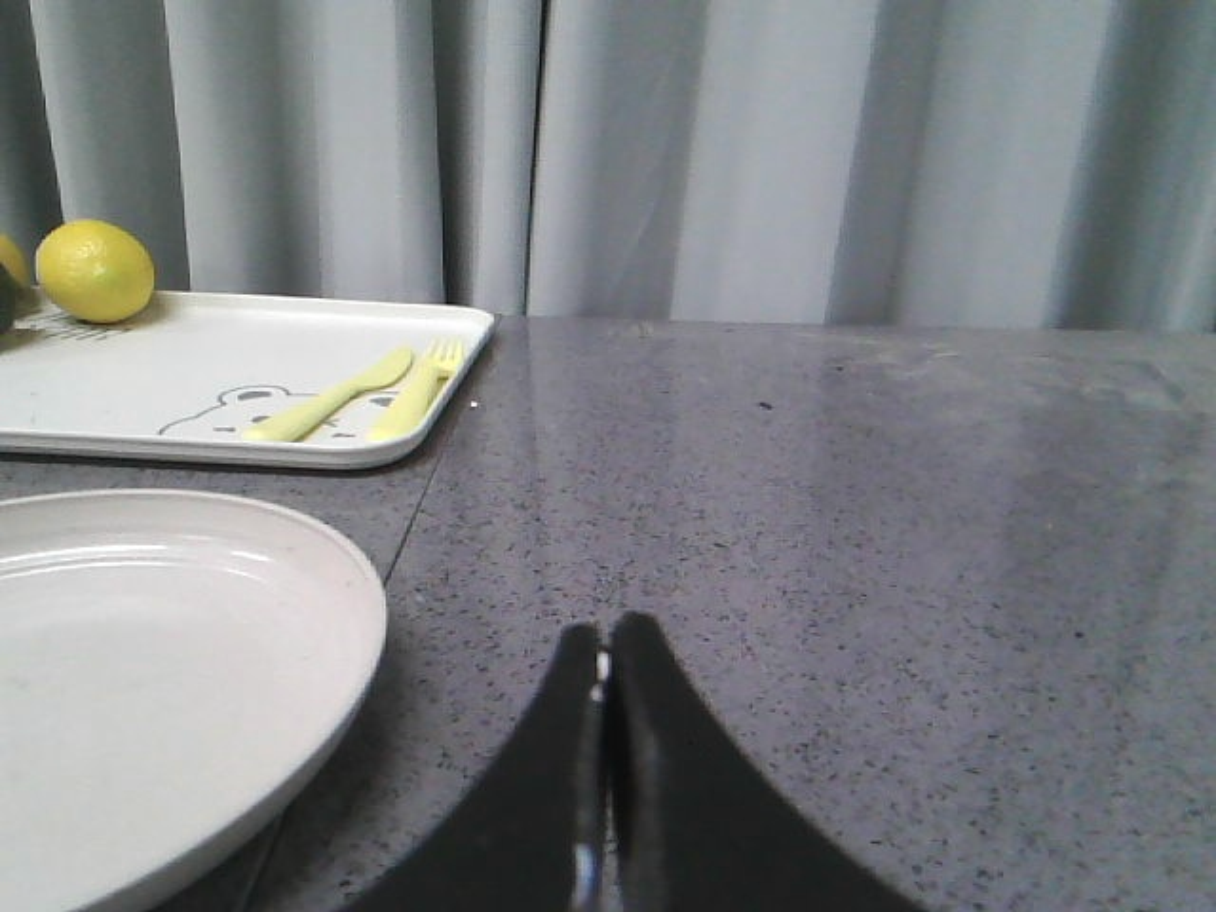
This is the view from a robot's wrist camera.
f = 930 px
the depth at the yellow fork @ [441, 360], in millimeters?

about 555 millimeters

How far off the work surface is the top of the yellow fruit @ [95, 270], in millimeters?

about 65 millimeters

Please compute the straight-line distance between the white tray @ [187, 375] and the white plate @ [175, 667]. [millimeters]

about 293 millimeters

